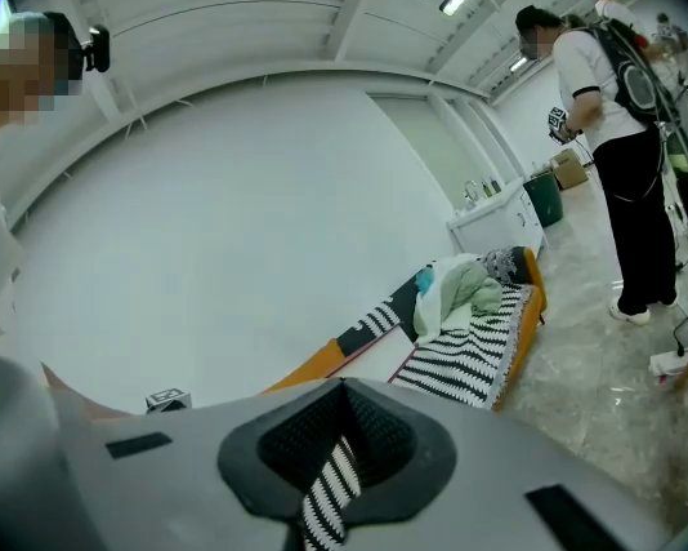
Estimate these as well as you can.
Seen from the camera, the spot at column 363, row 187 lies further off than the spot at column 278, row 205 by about 199 mm.
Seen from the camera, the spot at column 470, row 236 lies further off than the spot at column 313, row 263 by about 290 mm.
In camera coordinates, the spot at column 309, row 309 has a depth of 1013 mm.
